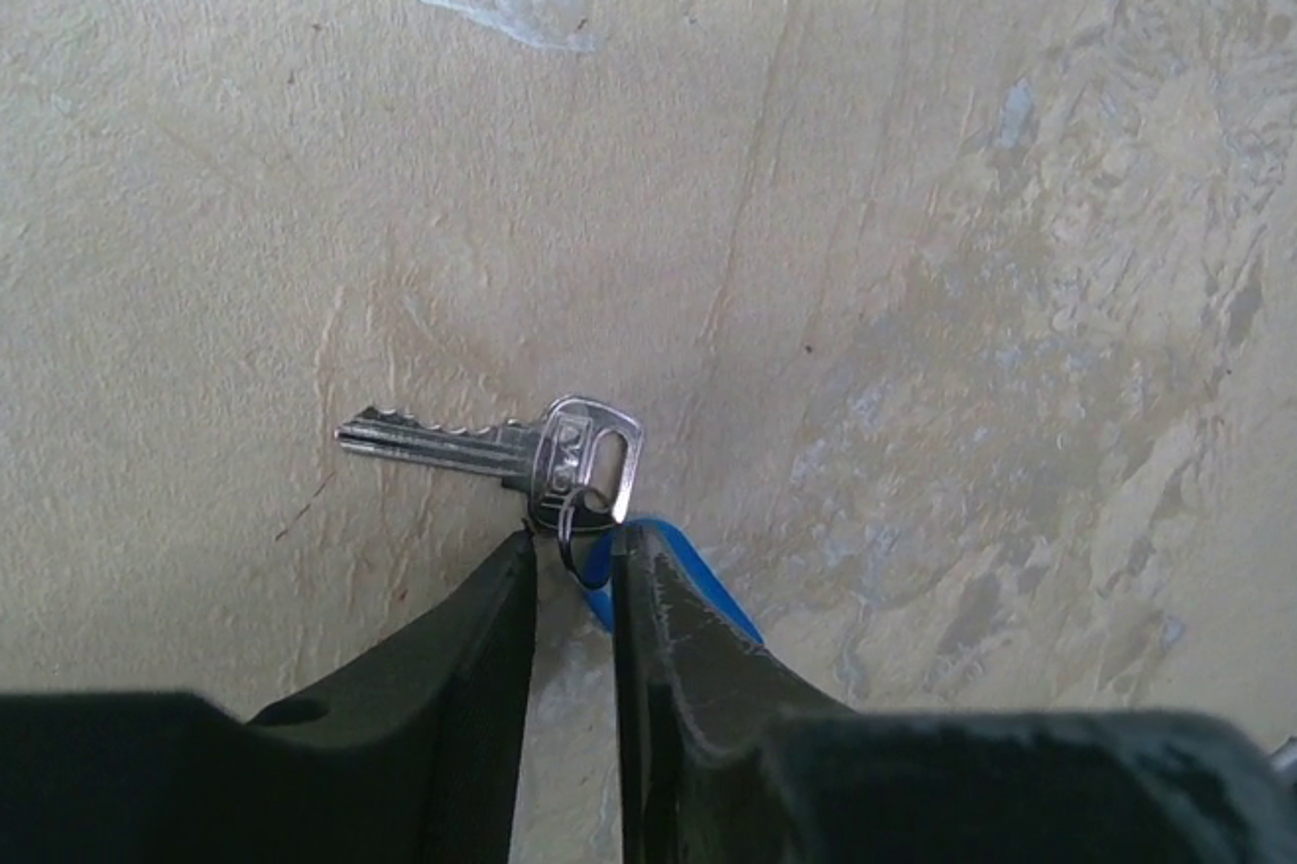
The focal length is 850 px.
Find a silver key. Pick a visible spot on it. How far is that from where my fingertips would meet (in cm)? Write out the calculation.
Where the fingertips would meet: at (583, 538), depth ≈ 14.8 cm
Silver key: at (538, 455), depth ≈ 15.0 cm
Ahead = object depth - fingertip depth = 15.0 - 14.8 = 0.2 cm
Right of the fingertips ≈ -0.8 cm
Down from the fingertips ≈ -1.4 cm
Straight-line distance = √(ahead² + right² + down²) = √(0.2² + (-0.8)² + (-1.4)²) = 1.6 cm
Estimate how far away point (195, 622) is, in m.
0.132
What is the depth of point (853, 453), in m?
0.178
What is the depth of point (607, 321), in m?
0.152
